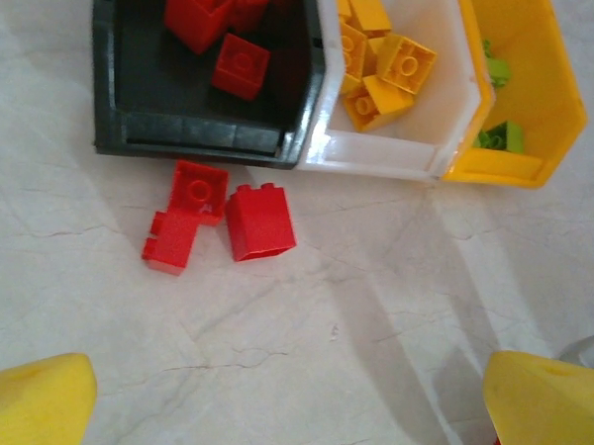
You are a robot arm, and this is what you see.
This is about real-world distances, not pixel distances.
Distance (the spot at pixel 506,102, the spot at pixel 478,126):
0.127 m
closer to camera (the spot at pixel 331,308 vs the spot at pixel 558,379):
The spot at pixel 558,379
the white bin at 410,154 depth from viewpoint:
0.283 m
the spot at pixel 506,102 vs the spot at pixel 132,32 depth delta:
0.118 m
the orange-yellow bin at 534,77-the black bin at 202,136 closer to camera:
The black bin
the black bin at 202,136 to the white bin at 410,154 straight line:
0.149 m
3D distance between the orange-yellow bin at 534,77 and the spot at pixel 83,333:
0.409 m
